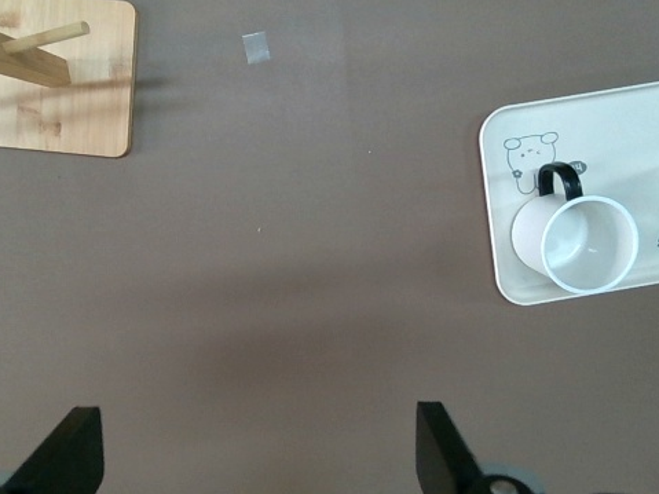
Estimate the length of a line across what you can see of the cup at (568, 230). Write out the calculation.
Actual size ≈ 11.5 cm
Edges: (529, 201), (625, 274)
Size in pixels = √((625 - 529)² + (274 - 201)²) = 121 px
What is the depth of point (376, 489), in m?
0.616
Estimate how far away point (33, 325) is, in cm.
58.9
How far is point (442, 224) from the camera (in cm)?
58.2
